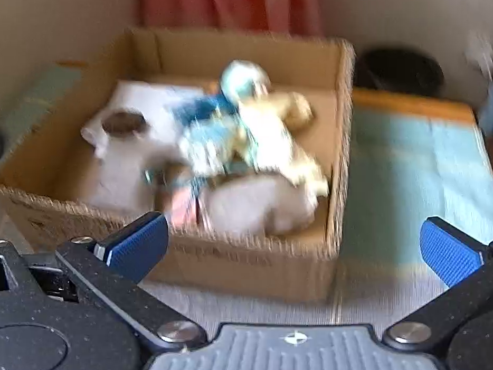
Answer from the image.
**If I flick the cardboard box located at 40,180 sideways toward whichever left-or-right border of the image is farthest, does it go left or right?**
Right.

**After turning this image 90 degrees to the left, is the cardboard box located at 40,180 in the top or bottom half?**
Bottom.

